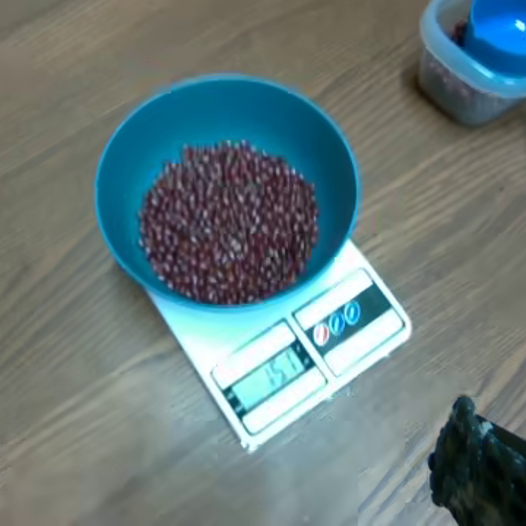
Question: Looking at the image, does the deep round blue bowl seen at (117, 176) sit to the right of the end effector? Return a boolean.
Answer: False

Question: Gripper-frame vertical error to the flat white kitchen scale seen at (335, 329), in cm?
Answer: Down by 12.4 centimetres.

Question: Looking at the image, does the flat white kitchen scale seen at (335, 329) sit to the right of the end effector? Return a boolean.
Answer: True

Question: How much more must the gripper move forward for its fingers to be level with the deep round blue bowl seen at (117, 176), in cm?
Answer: ~24.8 centimetres.

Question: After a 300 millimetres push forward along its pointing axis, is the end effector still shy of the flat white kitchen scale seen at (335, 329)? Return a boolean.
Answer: False

